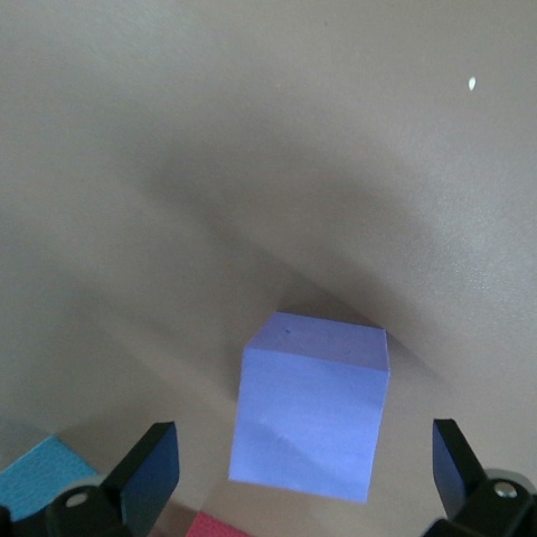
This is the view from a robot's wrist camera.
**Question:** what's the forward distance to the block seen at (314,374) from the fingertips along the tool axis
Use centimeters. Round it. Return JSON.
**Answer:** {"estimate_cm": 1}

